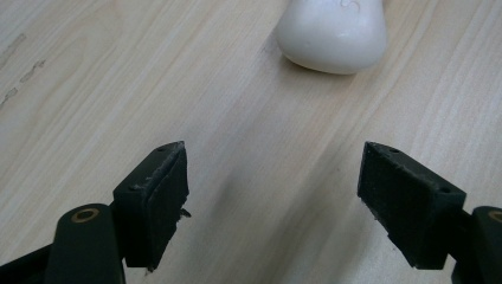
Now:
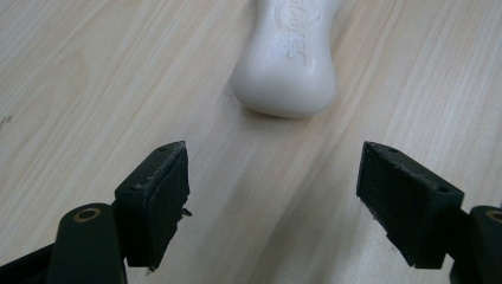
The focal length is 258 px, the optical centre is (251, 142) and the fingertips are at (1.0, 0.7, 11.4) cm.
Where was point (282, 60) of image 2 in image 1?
[335, 8]
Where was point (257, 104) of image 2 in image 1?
[303, 55]
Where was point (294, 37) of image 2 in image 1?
out of view
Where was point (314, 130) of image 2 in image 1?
[356, 90]
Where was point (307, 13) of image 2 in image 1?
out of view
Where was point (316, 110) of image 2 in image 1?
[364, 65]
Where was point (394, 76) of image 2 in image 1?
[443, 41]
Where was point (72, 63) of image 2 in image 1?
[108, 12]
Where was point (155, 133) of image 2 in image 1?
[190, 85]
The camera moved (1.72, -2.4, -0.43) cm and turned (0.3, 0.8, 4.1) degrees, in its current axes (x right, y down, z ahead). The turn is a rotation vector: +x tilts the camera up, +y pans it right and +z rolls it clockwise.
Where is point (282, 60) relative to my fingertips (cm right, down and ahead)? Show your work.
In image 1: (335, 8)
Lens distortion: small
With the camera's turn undone = (335, 8) rotated by (-0.3, -0.8, -4.1) degrees = (321, 5)
Parallax in y = 5 − 60 = -55 px
Pixels from centre = 5 − 142 = -137 px
Depth = (focal length × move down − pixels from centre × move ahead) ÷ parallax = (258 × (-2.4) − (-137) × (-0.43)) ÷ (-55) = (-619.2 − 58.91) ÷ (-55) = -678.11 ÷ (-55) = 12.3 cm
Right of the camera = (x − centre x) × depth ÷ focal length = (282 − 251) × 12.3 ÷ 258 = 1.5 cm
Down from the camera = (y − centre y) × depth ÷ focal length = (60 − 142) × 12.3 ÷ 258 = -3.9 cm
From the fingertips = (right, down, depth) − fingertips = (1.5, -3.9, 12.3) − (1.0, 0.7, 11.4) = (0.5, -4.6, 0.9) cm
If I closed now, would that point be between the fingertips? no
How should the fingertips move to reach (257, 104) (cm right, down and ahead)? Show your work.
In image 1: (303, 55)
Lens distortion: small
With the camera's turn undone = (303, 55) rotated by (-0.3, -0.8, -4.1) degrees = (293, 53)
Parallax in y = 53 − 104 = -51 px
Pixels from centre = 53 − 142 = -89 px
Depth = (focal length × move down − pixels from centre × move ahead) ÷ parallax = (258 × (-2.4) − (-89) × (-0.43)) ÷ (-51) = (-619.2 − 38.27) ÷ (-51) = -657.47 ÷ (-51) = 12.9 cm
Right of the camera = (x − centre x) × depth ÷ focal length = (257 − 251) × 12.9 ÷ 258 = 0.3 cm
Down from the camera = (y − centre y) × depth ÷ focal length = (104 − 142) × 12.9 ÷ 258 = -1.9 cm
From the fingertips = (right, down, depth) − fingertips = (0.3, -1.9, 12.9) − (1.0, 0.7, 11.4) = (-0.7, -2.6, 1.5) cm
If I closed now, would that point be between the fingertips? no
